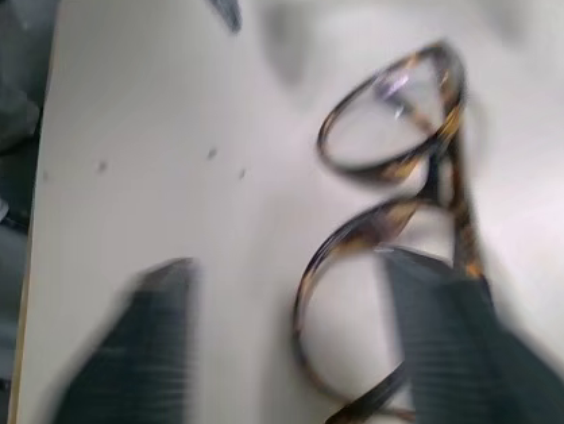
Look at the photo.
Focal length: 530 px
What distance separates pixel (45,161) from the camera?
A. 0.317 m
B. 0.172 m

B

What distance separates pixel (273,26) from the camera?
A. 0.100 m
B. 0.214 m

B

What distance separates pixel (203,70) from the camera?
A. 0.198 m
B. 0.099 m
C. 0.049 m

A

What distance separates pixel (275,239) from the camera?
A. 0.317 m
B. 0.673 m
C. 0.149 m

C

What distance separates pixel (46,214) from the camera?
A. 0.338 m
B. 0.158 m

B

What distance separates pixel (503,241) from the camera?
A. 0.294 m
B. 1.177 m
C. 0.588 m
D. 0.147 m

D

